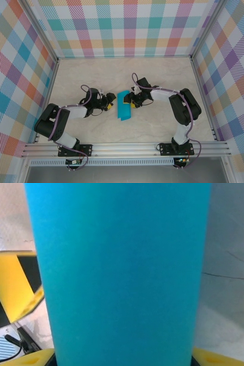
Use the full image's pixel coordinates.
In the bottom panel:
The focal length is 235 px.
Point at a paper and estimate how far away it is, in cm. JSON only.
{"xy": [120, 247], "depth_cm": 5.3}
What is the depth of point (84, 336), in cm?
6.3
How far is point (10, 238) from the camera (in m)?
0.312
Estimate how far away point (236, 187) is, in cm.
7.9
